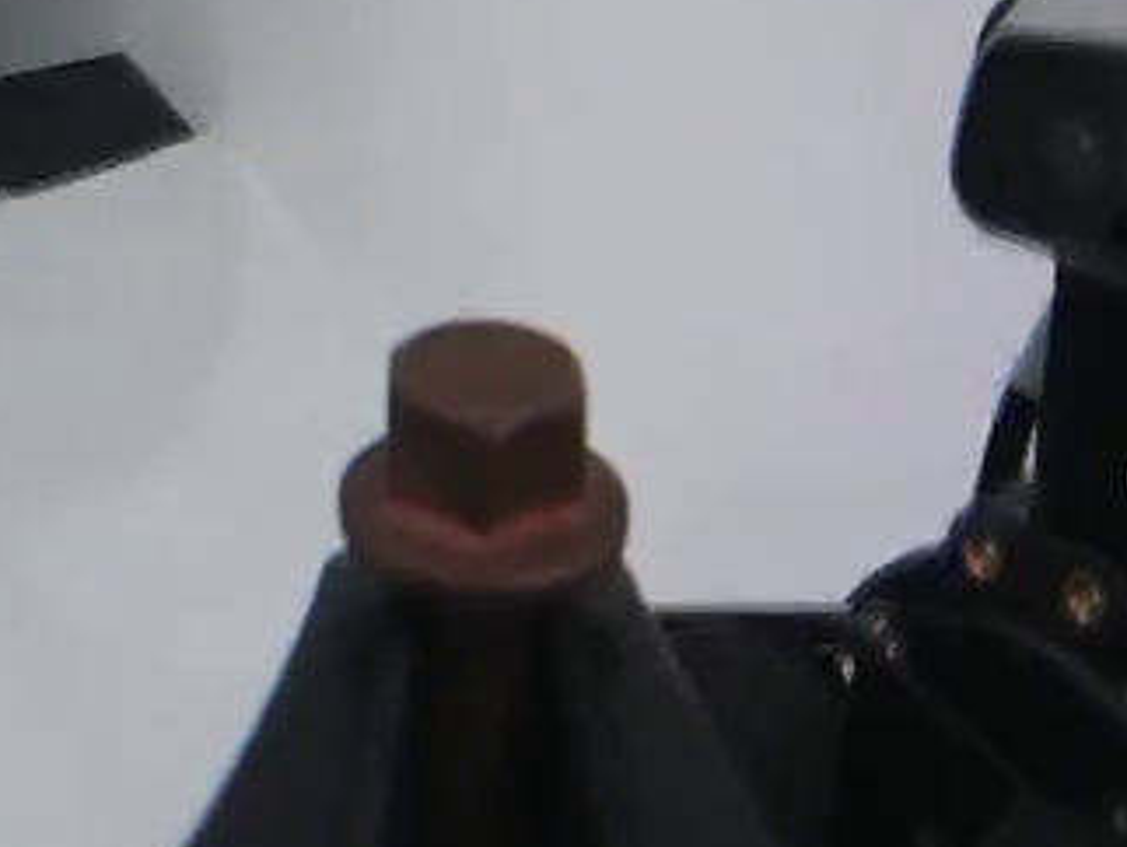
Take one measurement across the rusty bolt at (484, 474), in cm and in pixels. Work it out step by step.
True size ~ 1.6 cm
Opposite edges: (484, 323), (484, 586)
Apparent size = 586 - 323 = 263 px
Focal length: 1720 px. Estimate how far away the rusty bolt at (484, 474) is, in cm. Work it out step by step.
Depth = focal length * true size / apparent size = 1720 * 1.6 / 263 = 10.5 cm
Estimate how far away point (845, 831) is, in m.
0.175
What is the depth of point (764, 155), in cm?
51.7
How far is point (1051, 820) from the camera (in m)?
0.172
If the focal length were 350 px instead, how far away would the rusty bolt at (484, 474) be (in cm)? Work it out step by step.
Depth = focal length * true size / apparent size = 350 * 1.6 / 263 = 2.1 cm
